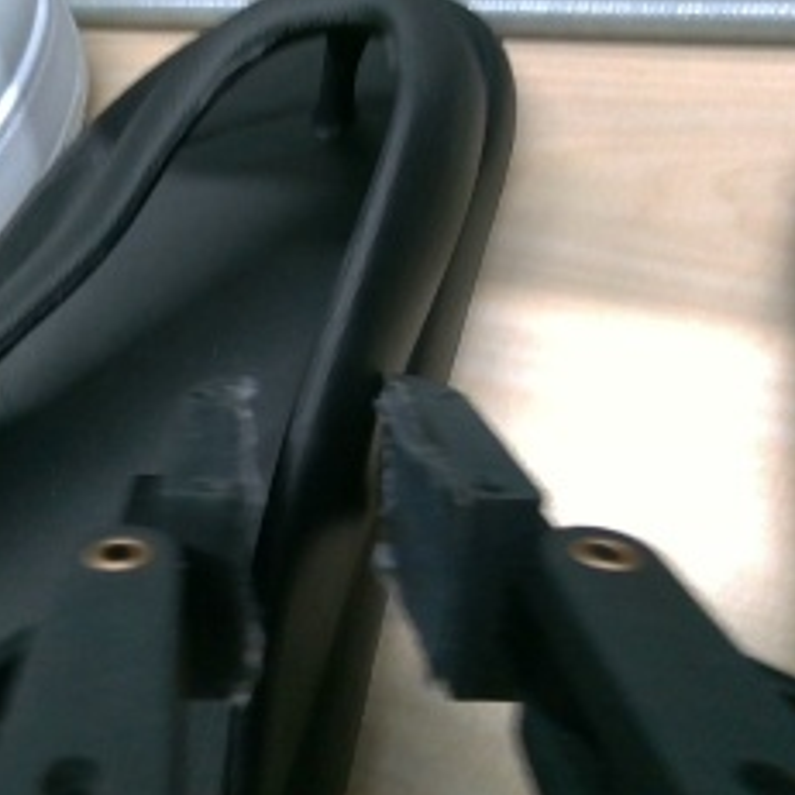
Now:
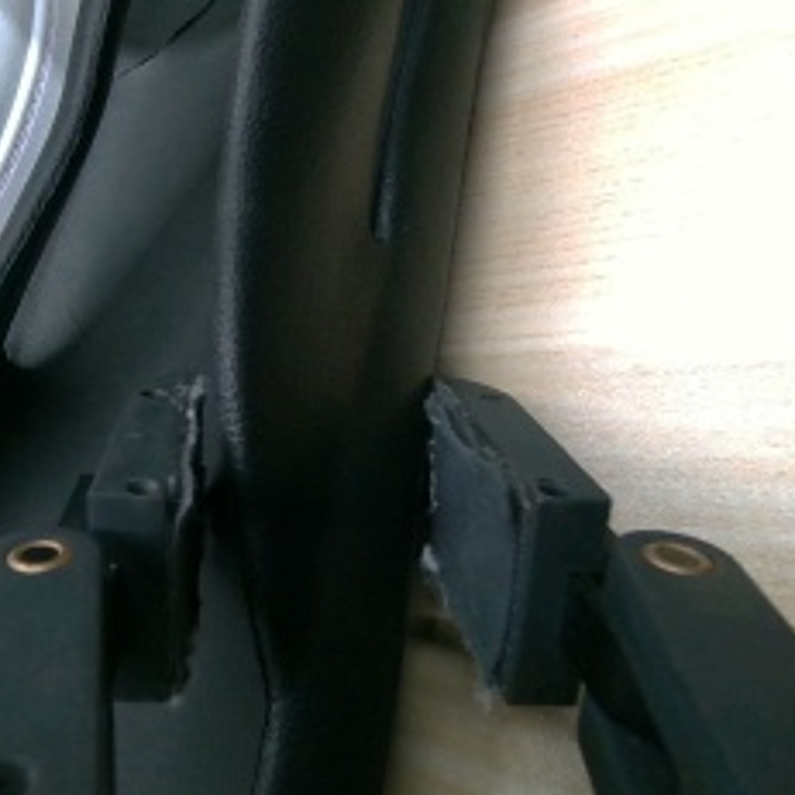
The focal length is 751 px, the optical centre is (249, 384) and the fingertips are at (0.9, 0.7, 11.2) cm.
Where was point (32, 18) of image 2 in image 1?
[19, 64]
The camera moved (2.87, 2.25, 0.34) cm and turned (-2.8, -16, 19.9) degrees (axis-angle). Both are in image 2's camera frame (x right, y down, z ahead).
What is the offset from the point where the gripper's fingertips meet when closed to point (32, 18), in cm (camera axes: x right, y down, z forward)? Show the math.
Match in image 1: (19, 64)
Lens distortion: small
With the camera's turn undone = (19, 64) rotated by (2.8, 16, -19.9) degrees = (134, 101)
Shift in x = 134 - 32 = 102 px
Pixels from centre = 134 - 249 = -115 px
Depth = (focal length * move right - pixels from centre * move ahead) / shift = (751 * 2.87 - (-115) * 0.34) / 102 = (2155.37 - (-39.1)) / 102 = 2194.47 / 102 = 21.5 cm
Right of the camera = (x - centre x) * depth / focal length = (32 - 249) * 21.5 / 751 = -6.2 cm
Down from the camera = (y - centre y) * depth / focal length = (18 - 384) * 21.5 / 751 = -10.5 cm
From the fingertips = (right, down, depth) - fingertips = (-6.2, -10.5, 21.5) - (0.9, 0.7, 11.2) = (-7.1, -11.2, 10.3) cm
Would closing now pinch that exact spot? no
